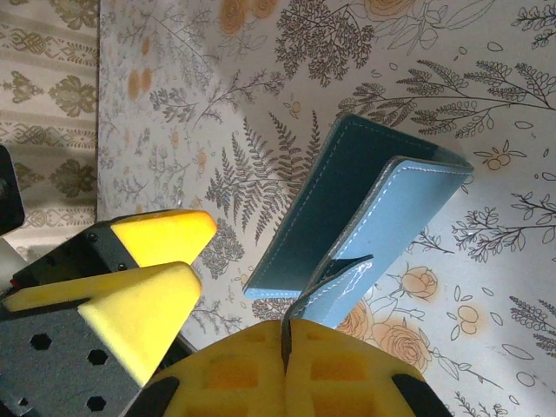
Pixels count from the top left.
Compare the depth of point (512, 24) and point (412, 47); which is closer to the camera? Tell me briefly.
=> point (512, 24)
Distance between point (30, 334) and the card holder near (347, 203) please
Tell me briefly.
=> approx 12.3 centimeters
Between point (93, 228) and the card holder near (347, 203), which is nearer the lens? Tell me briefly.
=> The card holder near (347, 203) is in front.
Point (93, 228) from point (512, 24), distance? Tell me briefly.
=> My estimate is 24.1 centimeters.
